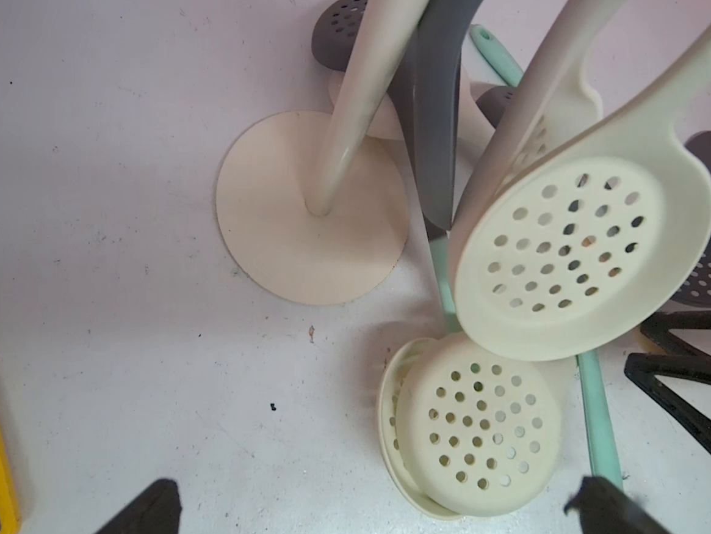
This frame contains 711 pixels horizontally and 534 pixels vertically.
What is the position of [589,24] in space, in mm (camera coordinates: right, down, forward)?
(67, -64, 113)

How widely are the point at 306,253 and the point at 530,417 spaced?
6.83 inches

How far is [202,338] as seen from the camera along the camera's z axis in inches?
10.40

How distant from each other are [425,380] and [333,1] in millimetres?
301

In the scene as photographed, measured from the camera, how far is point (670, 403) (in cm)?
23.2

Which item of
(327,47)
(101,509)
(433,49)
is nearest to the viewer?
(433,49)

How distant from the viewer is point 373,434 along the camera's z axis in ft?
0.90

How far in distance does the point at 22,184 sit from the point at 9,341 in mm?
89

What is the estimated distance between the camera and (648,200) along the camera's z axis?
147mm

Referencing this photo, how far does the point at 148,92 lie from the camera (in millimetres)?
293

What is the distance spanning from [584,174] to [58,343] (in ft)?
0.93

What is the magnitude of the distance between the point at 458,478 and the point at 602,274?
0.442 ft

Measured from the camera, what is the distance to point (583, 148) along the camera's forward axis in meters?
0.13

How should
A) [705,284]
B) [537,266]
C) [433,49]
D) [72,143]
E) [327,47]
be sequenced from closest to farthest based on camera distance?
[433,49]
[537,266]
[72,143]
[327,47]
[705,284]

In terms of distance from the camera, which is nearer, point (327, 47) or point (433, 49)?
point (433, 49)

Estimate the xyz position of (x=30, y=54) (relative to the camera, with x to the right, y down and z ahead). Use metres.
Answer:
(-0.211, -0.129, 0.280)

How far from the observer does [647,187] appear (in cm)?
14.3

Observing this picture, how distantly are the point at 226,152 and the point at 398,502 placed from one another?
25.3cm

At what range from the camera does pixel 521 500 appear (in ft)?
0.74

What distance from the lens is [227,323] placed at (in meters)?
0.27

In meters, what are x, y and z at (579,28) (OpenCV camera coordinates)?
(0.065, -0.064, 0.115)

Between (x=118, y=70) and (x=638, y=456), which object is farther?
(x=638, y=456)

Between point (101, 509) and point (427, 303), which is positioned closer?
point (101, 509)
